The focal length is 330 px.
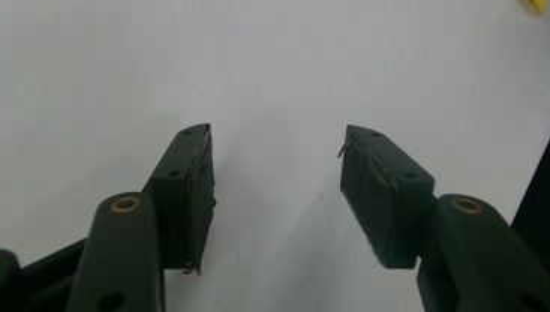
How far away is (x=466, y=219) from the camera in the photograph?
70 mm

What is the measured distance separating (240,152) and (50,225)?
2.94 inches

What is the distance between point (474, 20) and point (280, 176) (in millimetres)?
152

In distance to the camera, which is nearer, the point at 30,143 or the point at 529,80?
the point at 30,143

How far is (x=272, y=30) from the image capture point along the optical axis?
0.509ft

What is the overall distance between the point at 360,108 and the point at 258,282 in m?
0.09

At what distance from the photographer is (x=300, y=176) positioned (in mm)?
140

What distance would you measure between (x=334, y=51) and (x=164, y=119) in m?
0.09

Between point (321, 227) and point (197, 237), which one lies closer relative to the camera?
point (197, 237)

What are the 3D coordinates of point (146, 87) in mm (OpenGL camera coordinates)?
(-54, 28, -132)

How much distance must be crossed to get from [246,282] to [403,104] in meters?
0.11

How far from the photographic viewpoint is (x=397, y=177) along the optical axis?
7.8cm

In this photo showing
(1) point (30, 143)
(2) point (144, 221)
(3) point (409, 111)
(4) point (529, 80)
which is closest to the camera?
(2) point (144, 221)

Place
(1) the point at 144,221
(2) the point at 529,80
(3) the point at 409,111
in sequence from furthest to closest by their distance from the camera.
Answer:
(2) the point at 529,80, (3) the point at 409,111, (1) the point at 144,221

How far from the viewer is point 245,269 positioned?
0.12 metres

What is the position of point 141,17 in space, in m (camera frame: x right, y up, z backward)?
(-0.059, 0.061, -0.140)

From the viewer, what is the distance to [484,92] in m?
0.18

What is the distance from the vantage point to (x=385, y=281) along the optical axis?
0.453 feet

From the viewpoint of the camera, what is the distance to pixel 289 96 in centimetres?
14.9

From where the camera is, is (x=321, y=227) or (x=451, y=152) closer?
(x=321, y=227)

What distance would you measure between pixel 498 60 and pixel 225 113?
159 mm

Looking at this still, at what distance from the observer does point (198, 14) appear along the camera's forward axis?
14.7 centimetres

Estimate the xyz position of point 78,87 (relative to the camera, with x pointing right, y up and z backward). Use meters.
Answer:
(-0.078, 0.027, -0.125)
